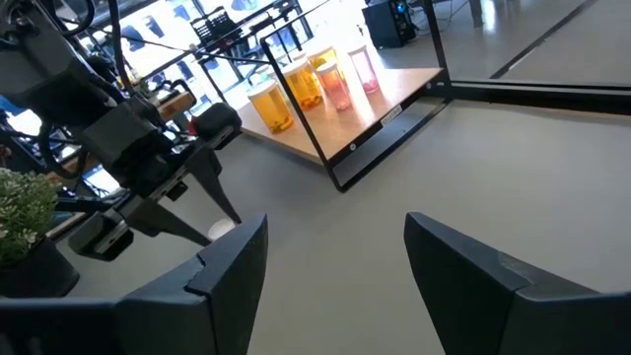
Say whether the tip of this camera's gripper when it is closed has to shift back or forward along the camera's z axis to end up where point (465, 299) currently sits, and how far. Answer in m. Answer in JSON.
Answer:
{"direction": "back", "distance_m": 0.035}

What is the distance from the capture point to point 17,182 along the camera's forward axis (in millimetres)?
410

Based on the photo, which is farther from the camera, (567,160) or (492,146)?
(492,146)

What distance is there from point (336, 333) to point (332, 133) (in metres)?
0.225

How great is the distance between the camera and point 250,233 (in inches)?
3.49

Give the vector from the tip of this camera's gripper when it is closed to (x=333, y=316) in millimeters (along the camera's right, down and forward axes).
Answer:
(4, 83, 127)

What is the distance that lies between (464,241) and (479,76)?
2.563 meters

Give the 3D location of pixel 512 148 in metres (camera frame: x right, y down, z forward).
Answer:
(0.184, -0.027, 0.299)

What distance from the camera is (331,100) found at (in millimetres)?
444

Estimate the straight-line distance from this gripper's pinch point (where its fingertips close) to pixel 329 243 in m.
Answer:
0.198

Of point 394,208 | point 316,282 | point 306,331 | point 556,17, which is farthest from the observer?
point 556,17

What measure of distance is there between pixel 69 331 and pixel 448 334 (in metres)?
0.081

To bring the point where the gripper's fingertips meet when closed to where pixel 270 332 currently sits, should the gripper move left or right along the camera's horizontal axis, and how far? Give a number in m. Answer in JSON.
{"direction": "left", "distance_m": 0.044}

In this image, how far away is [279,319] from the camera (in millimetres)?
255

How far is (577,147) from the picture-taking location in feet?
0.866

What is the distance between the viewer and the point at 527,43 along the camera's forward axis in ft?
7.618

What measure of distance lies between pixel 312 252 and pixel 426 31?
370.3 centimetres

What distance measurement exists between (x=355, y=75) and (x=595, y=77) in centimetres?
187.0

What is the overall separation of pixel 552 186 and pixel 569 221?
0.038 meters

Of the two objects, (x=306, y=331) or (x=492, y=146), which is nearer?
(x=306, y=331)

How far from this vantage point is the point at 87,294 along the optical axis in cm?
42.4

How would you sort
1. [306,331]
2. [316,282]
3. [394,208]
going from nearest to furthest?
1. [306,331]
2. [316,282]
3. [394,208]

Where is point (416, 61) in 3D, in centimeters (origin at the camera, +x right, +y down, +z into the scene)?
(91.4, -103.1, 287.2)

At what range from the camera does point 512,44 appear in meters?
2.423

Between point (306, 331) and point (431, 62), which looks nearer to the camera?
point (306, 331)

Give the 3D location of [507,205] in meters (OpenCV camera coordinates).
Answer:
(0.149, 0.022, 0.248)

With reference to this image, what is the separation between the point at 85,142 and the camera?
0.262 m
